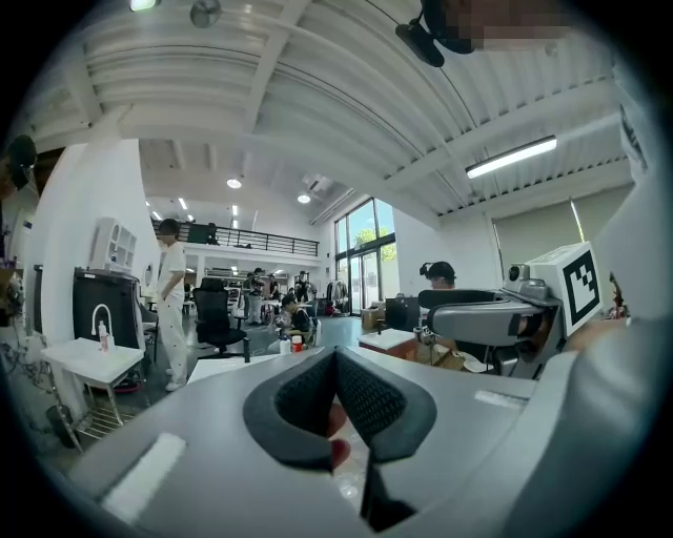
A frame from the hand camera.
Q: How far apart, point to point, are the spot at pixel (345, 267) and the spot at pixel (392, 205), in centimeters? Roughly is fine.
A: 437 centimeters
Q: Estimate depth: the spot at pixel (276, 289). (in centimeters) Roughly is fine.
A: 537 centimeters
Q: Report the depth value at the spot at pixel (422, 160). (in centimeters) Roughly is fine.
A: 163 centimeters
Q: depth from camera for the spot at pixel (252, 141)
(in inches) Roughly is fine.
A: 45 inches
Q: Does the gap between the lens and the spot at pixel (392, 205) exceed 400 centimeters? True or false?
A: false
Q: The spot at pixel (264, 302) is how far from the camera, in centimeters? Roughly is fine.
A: 463 centimeters
